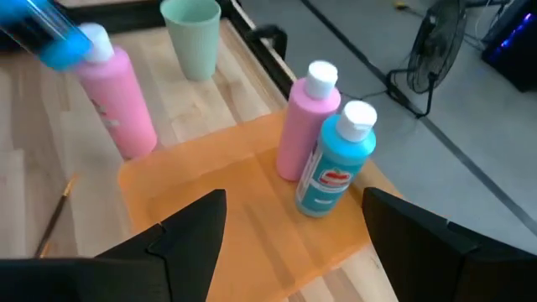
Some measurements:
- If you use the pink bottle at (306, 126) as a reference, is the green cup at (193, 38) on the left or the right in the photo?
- Left.
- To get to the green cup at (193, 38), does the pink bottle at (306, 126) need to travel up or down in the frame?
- Up.
